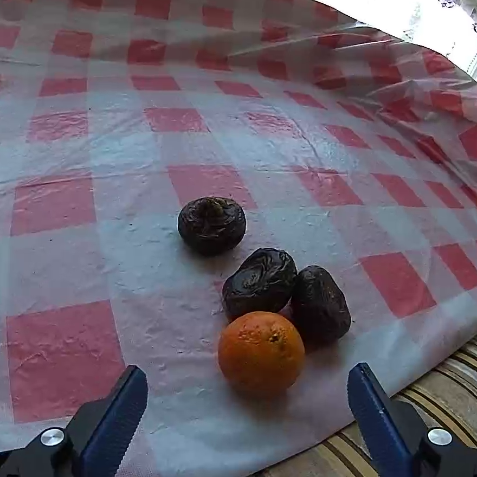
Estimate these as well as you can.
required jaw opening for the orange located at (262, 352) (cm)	3.7
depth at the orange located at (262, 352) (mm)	133
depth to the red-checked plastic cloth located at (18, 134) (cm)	21.7
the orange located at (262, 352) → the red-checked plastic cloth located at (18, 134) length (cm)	27.4
